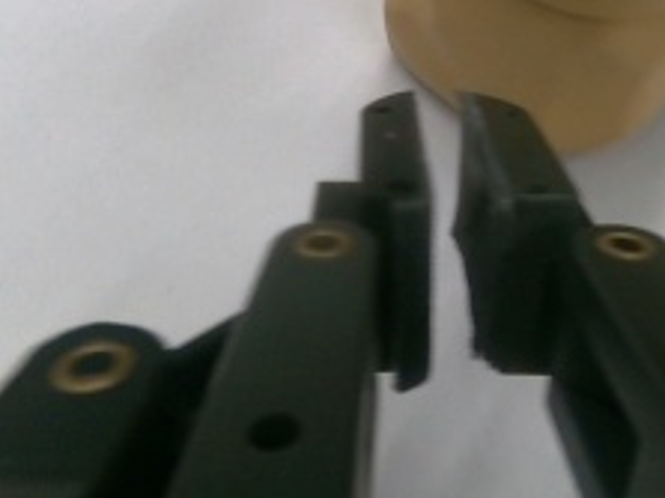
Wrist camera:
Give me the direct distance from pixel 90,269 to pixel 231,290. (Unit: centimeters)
The distance separating pixel 90,269 and pixel 231,290 is roughly 3.3 cm.
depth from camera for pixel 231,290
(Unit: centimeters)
From the viewpoint of this photo, pixel 231,290 is 14.9 cm away.
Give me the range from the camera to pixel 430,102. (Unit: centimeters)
From the viewpoint of this photo, pixel 430,102 is 16.0 cm away.
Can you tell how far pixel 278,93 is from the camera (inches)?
The z-distance from the camera to pixel 278,93 is 6.5 in.
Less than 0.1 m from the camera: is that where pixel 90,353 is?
Yes
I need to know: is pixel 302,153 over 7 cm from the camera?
Yes
